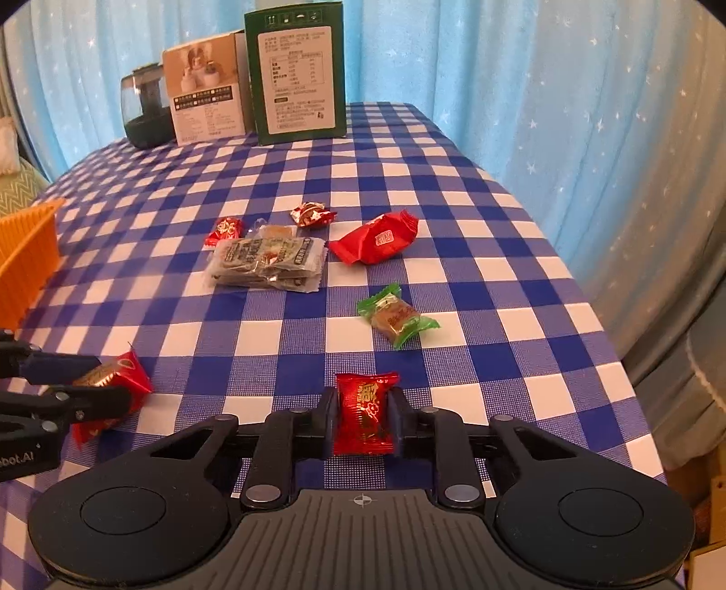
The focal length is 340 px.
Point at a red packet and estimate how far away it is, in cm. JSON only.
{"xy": [384, 236], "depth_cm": 23.8}
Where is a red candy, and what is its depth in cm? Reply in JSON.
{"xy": [361, 433], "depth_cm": 13.0}
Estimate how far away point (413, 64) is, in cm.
56.1
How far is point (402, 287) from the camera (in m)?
0.232
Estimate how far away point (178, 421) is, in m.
0.162
